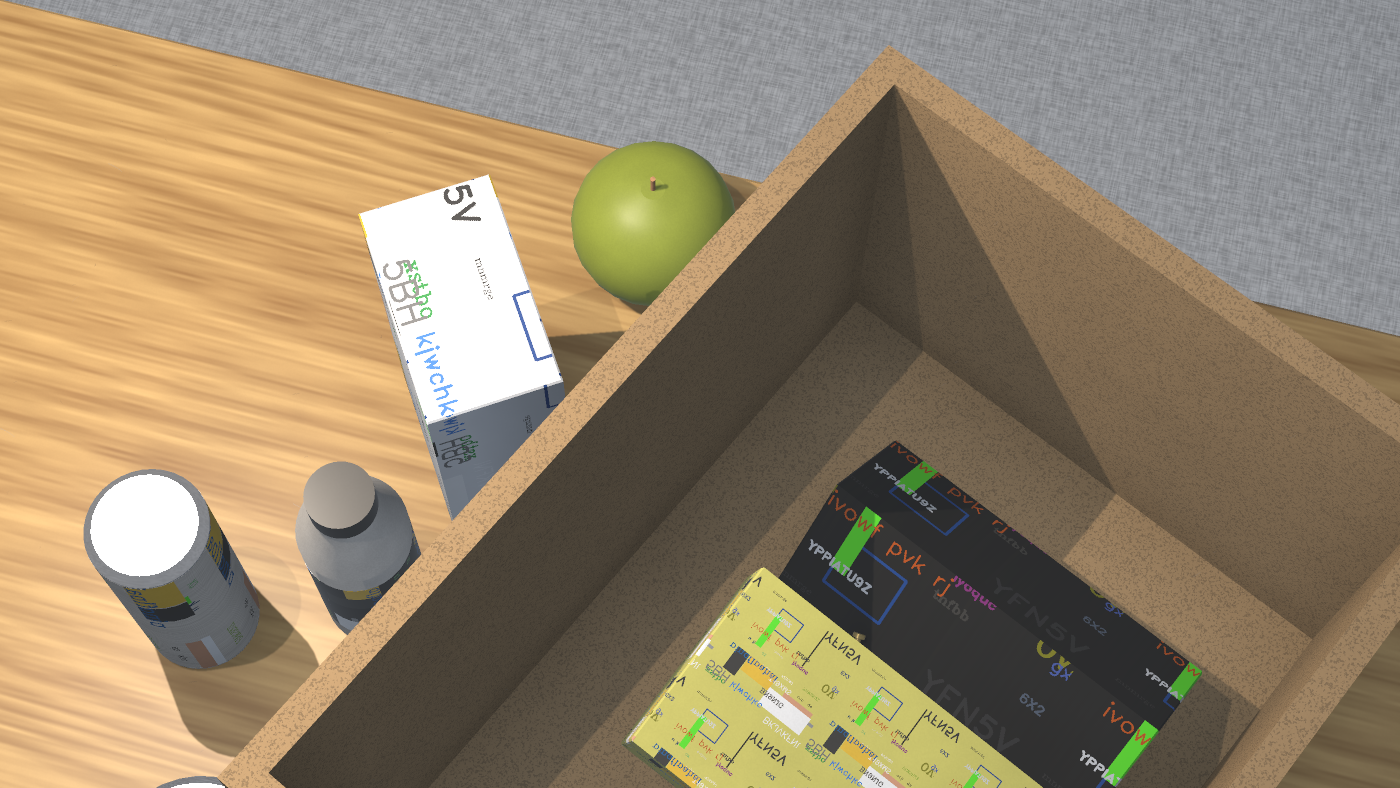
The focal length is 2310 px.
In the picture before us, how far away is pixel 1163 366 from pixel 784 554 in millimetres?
217

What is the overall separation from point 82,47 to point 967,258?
491 millimetres

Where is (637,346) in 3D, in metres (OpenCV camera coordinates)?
(-0.025, -0.019, 0.908)

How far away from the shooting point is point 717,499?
1.115m

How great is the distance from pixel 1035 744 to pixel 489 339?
0.297 m

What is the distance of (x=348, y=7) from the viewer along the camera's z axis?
2038 millimetres

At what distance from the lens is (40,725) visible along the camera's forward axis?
107.3 cm

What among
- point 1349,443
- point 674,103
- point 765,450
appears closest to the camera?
point 1349,443

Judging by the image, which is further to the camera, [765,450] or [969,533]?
[765,450]

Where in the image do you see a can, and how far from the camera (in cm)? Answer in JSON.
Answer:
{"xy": [172, 567], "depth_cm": 96.3}

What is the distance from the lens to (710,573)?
43.34 inches

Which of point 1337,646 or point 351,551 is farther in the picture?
point 351,551

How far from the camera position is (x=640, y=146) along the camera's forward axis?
1117 millimetres

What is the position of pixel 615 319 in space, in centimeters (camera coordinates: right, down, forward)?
(-4.2, -3.7, 115.3)

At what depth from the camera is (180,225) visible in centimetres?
117.1

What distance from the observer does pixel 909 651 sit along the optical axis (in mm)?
1025

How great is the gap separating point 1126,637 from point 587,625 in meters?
0.251

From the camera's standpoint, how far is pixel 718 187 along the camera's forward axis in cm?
111.3
